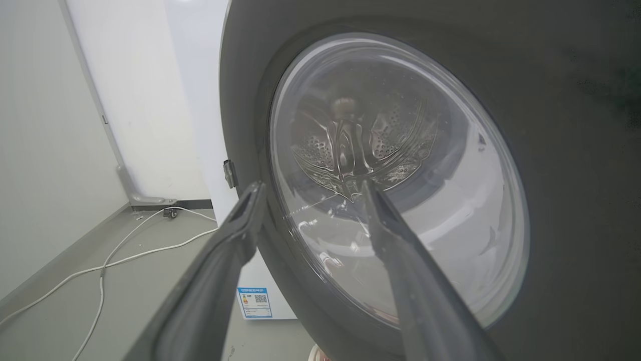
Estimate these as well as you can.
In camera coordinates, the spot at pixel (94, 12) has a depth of 0.817 m.
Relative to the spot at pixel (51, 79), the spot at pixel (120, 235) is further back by 0.256 m.
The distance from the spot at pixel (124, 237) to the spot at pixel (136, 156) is 0.351 m.
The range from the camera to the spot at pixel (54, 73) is 0.790 m.
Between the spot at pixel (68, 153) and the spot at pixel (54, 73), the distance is 0.279 m.
